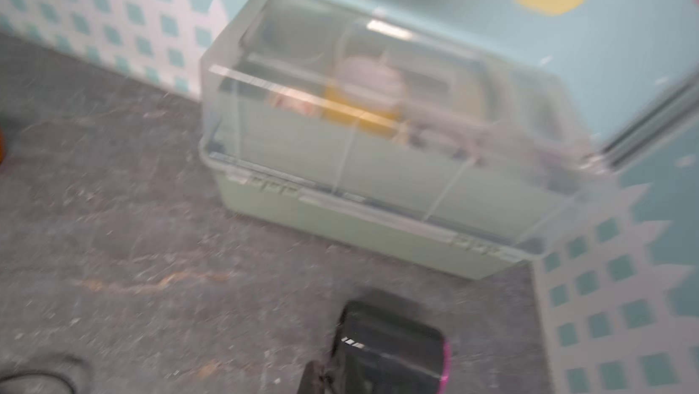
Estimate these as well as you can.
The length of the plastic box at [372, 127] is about 390 mm.
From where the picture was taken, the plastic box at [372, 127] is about 269 mm away.
